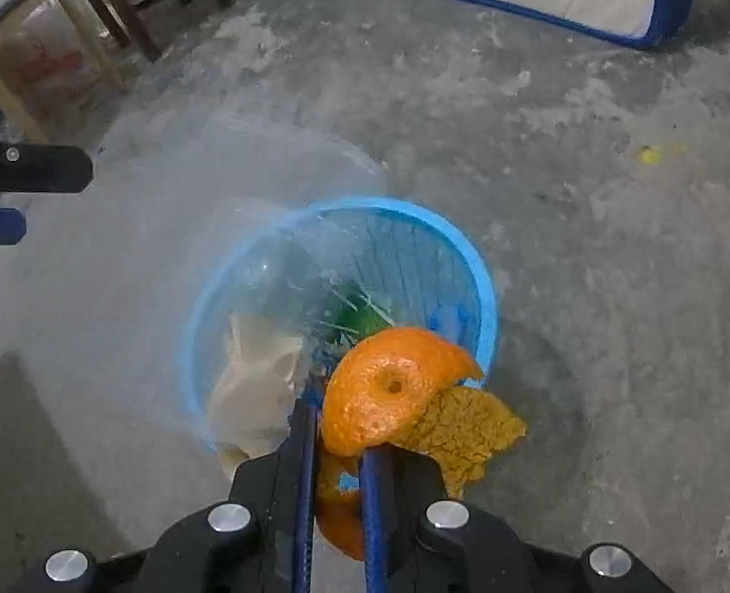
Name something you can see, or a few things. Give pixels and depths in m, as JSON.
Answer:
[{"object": "container", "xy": [346, 270], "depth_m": 0.493}, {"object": "orange peel", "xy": [391, 388], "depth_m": 0.109}, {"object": "basket", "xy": [424, 216], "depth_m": 0.417}]

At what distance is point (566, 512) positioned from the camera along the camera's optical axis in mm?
463

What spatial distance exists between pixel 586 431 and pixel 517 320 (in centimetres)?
15.2

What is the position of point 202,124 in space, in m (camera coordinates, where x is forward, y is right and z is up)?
(0.993, -0.324, 0.347)

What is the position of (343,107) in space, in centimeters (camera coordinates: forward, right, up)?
(89.4, -3.5, 33.4)

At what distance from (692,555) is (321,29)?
116.6 cm

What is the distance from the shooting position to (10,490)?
64.2 cm

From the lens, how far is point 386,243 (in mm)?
464

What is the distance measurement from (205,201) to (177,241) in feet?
0.281

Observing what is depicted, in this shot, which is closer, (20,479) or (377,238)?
(377,238)

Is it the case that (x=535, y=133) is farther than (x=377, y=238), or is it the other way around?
(x=535, y=133)

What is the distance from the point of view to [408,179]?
2.474ft

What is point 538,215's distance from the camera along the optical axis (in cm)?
65.7

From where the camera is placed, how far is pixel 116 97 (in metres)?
1.204

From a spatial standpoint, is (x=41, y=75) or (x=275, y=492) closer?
(x=275, y=492)

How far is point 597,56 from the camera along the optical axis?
0.802m

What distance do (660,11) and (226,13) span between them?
111.1 centimetres

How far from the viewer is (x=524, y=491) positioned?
0.487 m
